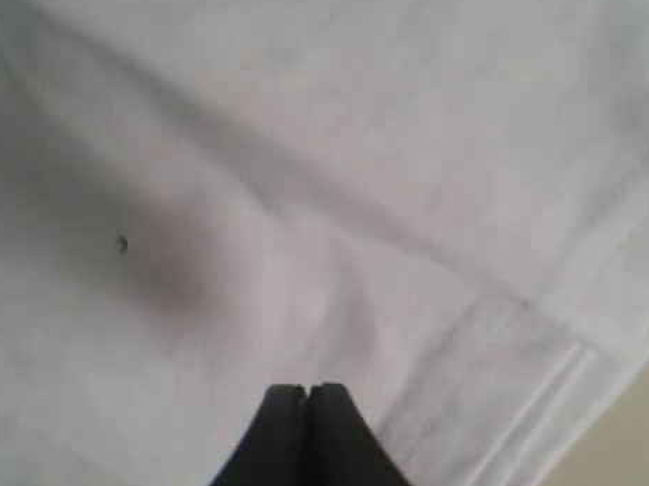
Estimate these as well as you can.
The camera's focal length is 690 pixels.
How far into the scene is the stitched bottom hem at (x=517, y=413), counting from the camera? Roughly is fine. 15 centimetres
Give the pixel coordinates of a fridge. I don't see any fridge in this image.
